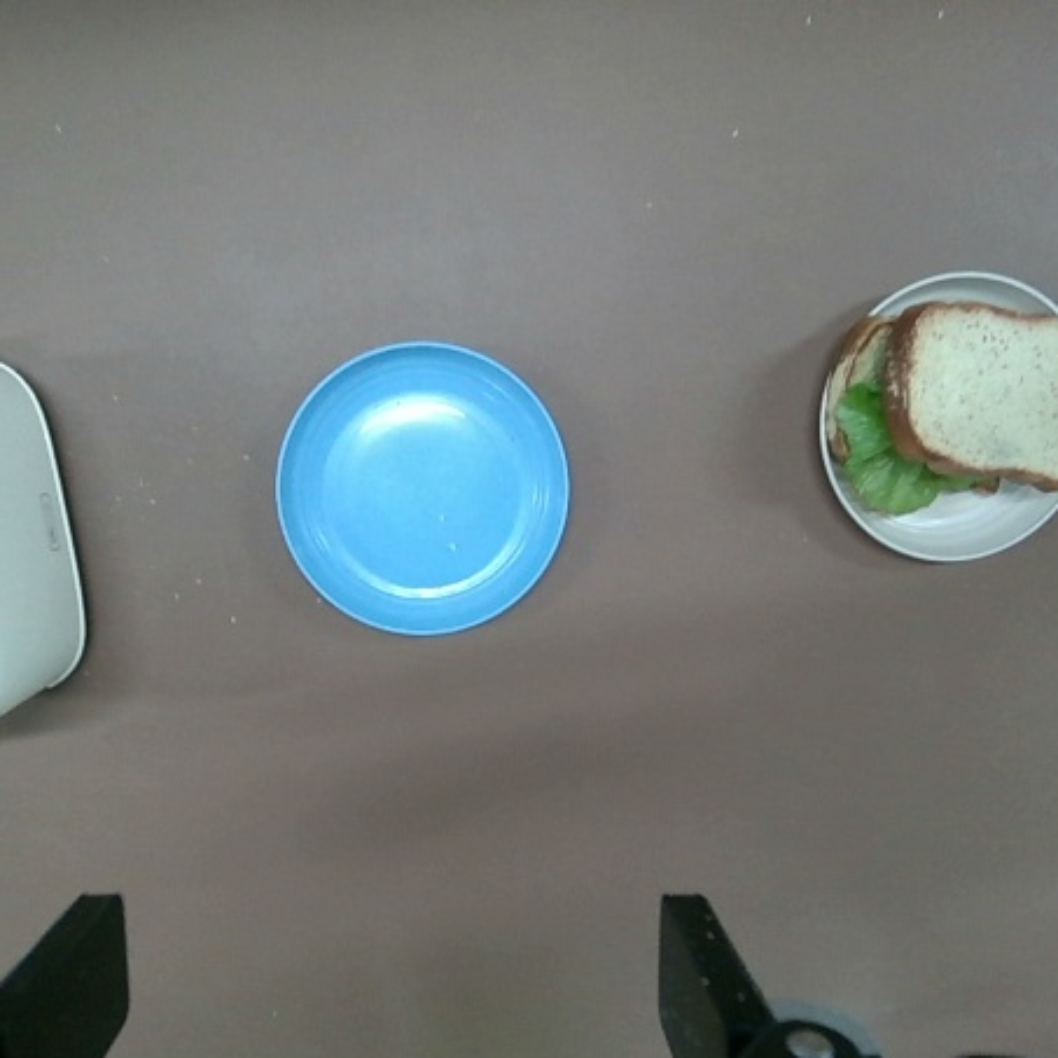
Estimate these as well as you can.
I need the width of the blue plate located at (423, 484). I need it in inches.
From the image, the width of the blue plate located at (423, 484) is estimated at 7.8 in.
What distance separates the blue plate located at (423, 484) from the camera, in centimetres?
In camera coordinates, the blue plate located at (423, 484) has a depth of 63.3 cm.
